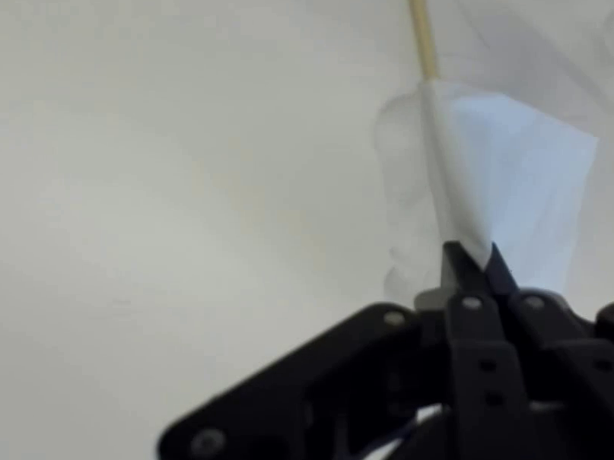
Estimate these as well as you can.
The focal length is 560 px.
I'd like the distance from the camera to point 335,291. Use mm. 277 mm.
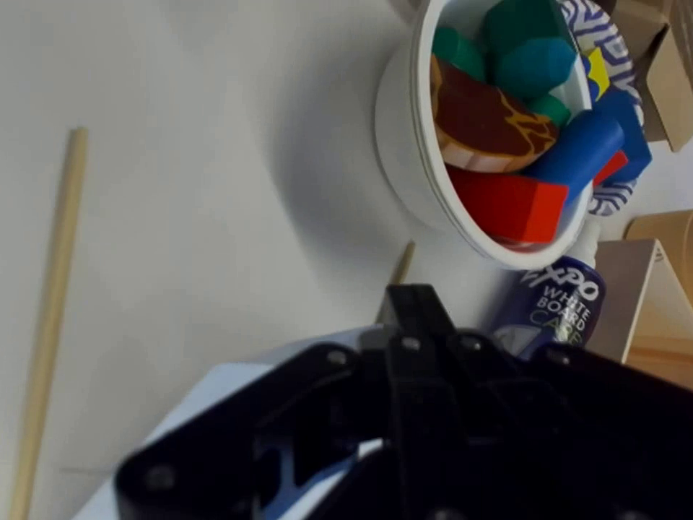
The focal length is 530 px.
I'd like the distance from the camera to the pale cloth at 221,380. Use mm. 231 mm.
